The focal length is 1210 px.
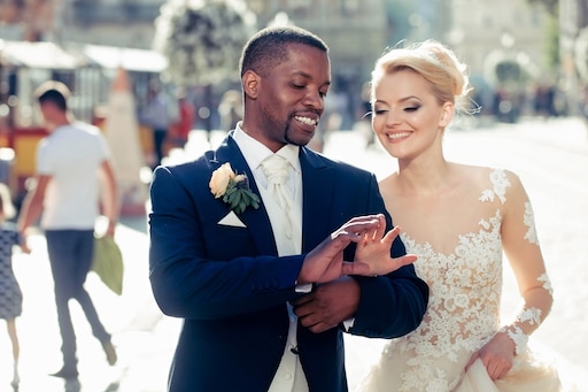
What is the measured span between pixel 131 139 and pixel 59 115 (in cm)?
1068

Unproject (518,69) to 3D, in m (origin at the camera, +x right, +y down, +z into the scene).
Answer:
(13.26, -7.46, 71.11)

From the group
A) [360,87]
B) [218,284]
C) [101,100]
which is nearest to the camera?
[218,284]

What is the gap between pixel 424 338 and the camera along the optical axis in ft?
13.7

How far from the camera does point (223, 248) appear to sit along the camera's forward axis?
309 cm

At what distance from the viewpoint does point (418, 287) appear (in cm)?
318

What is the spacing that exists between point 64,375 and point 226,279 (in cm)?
505

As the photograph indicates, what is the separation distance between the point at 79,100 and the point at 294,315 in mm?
22890

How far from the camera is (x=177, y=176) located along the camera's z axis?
316 cm

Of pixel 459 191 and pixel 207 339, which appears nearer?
pixel 207 339

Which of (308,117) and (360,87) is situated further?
(360,87)

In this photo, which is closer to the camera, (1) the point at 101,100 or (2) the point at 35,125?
(2) the point at 35,125

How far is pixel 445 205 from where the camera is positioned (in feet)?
13.8

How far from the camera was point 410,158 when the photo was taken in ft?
13.5

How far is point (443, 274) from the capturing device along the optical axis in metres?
4.18

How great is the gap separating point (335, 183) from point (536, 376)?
1251 millimetres

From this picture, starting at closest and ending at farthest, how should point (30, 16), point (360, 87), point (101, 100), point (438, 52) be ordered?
point (438, 52) → point (101, 100) → point (30, 16) → point (360, 87)

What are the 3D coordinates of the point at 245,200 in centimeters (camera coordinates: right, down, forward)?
(-13, 1, 309)

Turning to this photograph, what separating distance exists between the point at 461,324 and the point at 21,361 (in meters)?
4.76

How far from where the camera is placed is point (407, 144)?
3961 mm

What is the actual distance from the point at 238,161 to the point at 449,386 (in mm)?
1302

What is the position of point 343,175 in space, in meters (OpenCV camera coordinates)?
(0.14, -0.06, 3.27)

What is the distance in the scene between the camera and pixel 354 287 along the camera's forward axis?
297 cm
